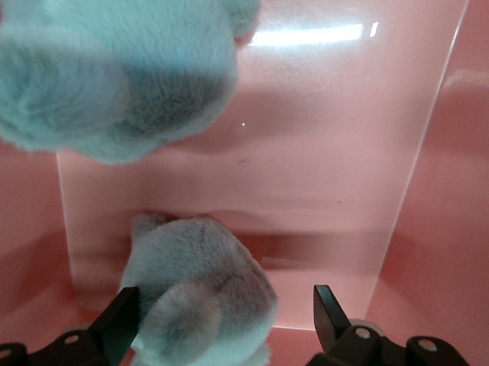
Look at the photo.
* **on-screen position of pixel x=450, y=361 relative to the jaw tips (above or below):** below
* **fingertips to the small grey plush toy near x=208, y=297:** 4cm
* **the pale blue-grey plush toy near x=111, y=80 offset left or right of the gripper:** left: 3cm
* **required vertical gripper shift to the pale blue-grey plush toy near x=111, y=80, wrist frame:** up: 10cm
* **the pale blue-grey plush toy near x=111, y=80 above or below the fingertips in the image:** above
